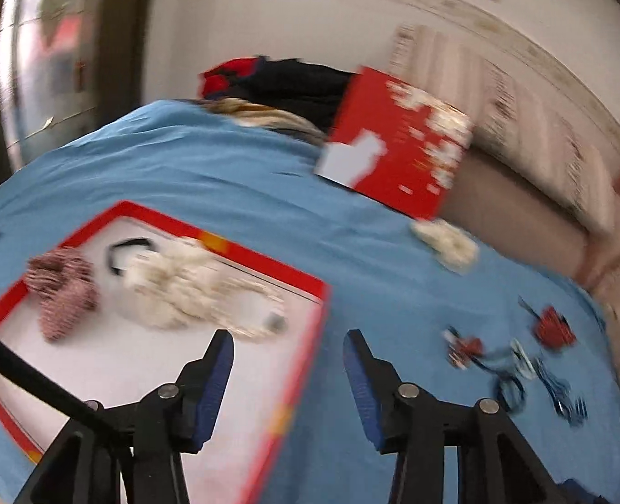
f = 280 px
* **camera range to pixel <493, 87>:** 46 cm
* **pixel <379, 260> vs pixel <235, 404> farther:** Pixel <379, 260>
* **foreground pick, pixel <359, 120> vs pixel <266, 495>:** Pixel <266, 495>
